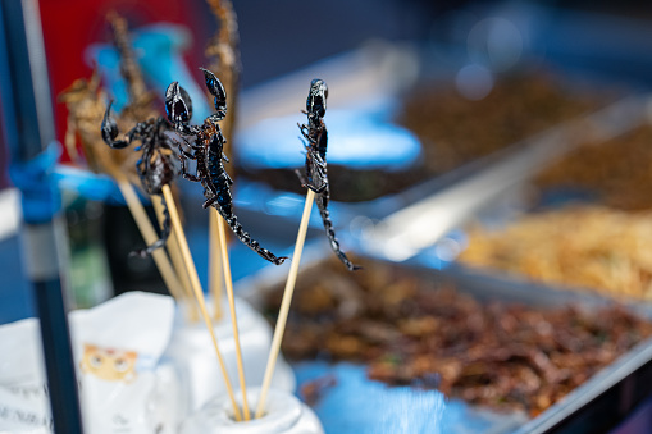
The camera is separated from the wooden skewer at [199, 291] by 0.842 m.
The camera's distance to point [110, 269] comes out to 1.238 m.
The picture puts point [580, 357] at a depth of 1.068 m.
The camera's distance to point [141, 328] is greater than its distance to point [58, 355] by 0.248 m.
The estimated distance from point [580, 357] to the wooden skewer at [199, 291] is 0.382 m.
